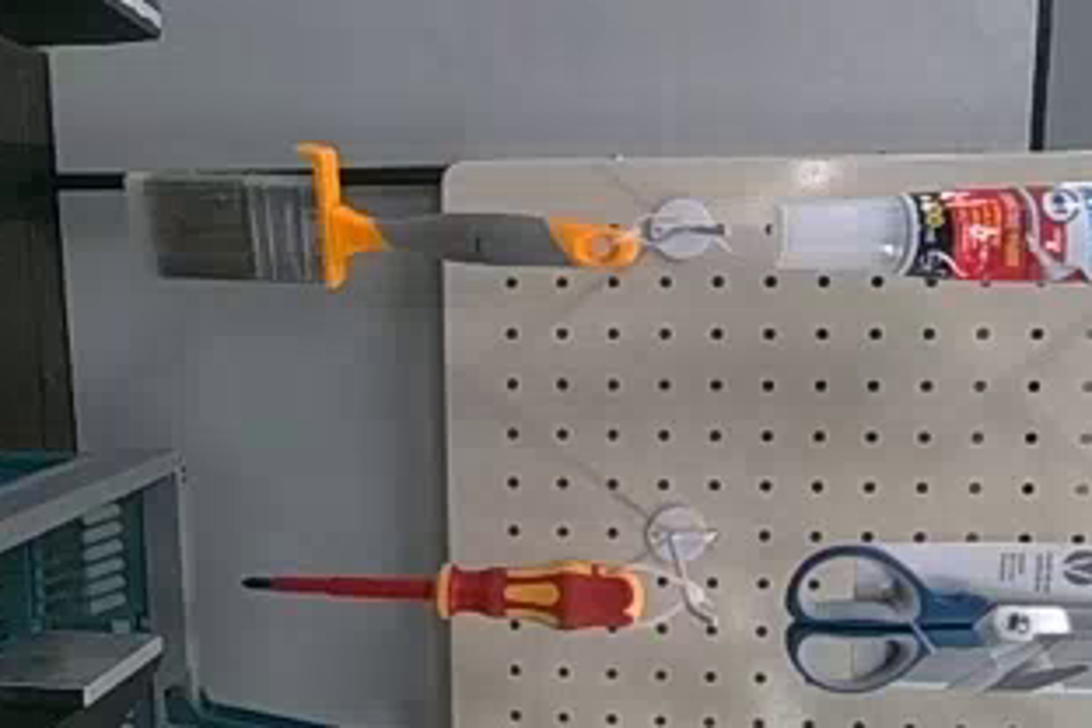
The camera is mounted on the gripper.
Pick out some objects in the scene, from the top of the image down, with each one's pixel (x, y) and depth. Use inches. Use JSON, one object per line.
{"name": "white hook", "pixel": [677, 533], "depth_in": 17.1}
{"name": "red yellow screwdriver", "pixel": [565, 593], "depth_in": 14.0}

